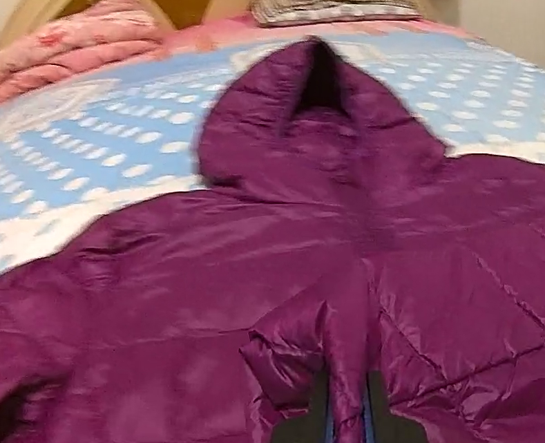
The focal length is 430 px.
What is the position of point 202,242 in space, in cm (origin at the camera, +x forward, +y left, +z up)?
(29.4, 4.9, -1.4)

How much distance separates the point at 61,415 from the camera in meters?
0.183

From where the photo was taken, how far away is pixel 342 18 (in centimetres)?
126.2

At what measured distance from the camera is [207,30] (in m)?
1.323

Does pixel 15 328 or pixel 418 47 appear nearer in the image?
pixel 15 328

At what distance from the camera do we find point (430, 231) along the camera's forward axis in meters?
0.274

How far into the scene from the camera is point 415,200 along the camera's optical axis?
1.039 feet

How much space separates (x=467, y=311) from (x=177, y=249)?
0.651ft

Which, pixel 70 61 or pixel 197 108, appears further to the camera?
pixel 70 61

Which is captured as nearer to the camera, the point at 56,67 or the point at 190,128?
the point at 190,128

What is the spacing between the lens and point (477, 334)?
14.5 cm

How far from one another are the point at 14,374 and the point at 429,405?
8.28 inches

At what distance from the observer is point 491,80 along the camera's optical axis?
0.645 metres

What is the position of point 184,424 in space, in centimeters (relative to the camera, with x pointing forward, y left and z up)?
(17.6, 4.3, -9.0)

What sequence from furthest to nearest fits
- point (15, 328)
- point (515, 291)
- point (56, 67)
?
1. point (56, 67)
2. point (15, 328)
3. point (515, 291)

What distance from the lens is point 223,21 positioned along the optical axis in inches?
56.01

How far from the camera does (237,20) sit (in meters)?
1.400

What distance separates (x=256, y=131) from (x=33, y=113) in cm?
64.9

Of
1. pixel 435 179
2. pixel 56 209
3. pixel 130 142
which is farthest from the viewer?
pixel 130 142

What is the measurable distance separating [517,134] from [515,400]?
419 millimetres

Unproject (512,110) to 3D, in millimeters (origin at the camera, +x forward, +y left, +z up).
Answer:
(516, -325, 165)

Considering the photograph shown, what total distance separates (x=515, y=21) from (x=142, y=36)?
1529 millimetres

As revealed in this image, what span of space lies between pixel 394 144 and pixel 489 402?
0.967 ft
